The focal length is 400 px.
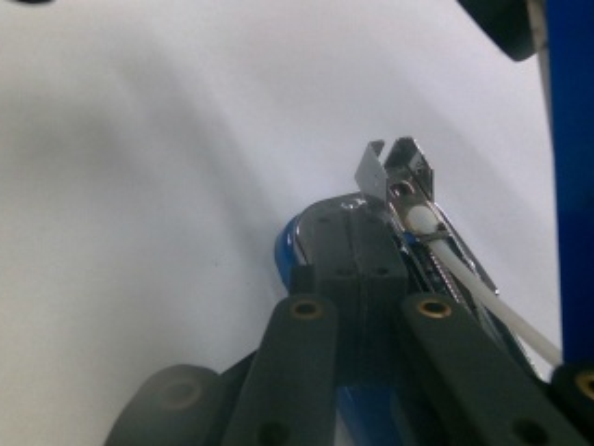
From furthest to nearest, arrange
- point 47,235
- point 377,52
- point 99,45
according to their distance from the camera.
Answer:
point 377,52, point 99,45, point 47,235

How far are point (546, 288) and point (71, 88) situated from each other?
7.88 inches

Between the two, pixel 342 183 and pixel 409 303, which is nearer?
pixel 409 303

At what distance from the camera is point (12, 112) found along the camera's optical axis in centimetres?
15.4

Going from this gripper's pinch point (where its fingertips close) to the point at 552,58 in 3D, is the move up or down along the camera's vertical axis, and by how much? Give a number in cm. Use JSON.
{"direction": "up", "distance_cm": 3.4}

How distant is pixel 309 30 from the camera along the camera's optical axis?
0.751ft

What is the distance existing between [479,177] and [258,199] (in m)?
0.097

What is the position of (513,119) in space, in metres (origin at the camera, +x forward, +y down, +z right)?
(0.204, -0.053, 0.111)

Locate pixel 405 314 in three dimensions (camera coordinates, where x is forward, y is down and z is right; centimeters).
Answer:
(6.5, 1.5, 1.8)

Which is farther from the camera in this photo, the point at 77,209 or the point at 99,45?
the point at 99,45

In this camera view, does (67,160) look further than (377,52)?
No

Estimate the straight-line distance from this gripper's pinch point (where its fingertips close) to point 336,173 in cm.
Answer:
5.5

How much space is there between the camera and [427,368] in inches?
2.21

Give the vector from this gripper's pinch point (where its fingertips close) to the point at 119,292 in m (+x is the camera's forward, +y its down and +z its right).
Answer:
(0.005, 0.014, -0.063)

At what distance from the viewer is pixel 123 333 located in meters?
0.110

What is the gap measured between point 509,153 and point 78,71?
197mm

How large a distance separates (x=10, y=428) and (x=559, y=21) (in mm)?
137

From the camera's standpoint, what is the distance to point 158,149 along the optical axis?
154 millimetres

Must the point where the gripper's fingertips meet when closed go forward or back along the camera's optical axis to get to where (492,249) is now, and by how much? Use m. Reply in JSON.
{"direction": "forward", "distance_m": 0.036}

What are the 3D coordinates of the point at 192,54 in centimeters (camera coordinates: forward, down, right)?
(19.5, -8.1, -5.0)

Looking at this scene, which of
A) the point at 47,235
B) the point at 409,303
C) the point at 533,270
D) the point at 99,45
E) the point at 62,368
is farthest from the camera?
the point at 99,45

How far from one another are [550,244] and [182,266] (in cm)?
13.7

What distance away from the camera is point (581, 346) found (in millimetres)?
64

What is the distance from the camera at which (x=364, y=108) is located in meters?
0.190

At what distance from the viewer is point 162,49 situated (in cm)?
19.5

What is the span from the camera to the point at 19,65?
17.2cm

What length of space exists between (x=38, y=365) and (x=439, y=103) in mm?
196
